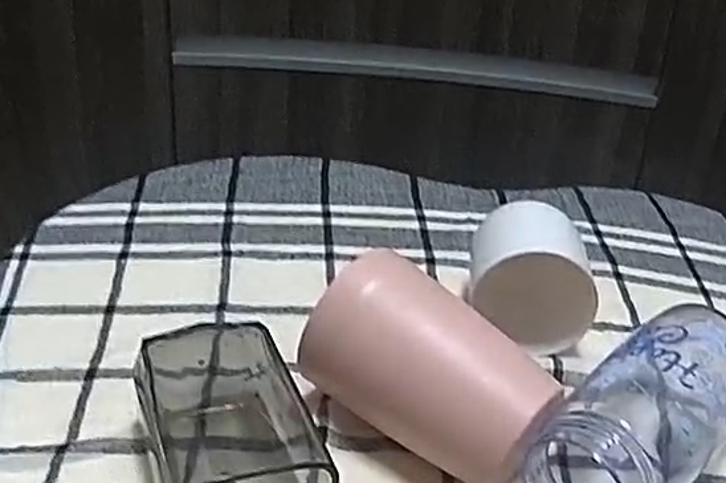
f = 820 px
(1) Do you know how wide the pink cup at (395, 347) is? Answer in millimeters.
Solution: 67 millimeters.
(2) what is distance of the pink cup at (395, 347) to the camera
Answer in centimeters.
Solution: 34.3 centimeters.
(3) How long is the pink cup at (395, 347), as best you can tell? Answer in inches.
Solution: 4.2 inches.
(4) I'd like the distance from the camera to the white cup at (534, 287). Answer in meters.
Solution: 0.397 meters.
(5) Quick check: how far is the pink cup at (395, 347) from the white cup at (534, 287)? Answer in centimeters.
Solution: 10.2 centimeters.
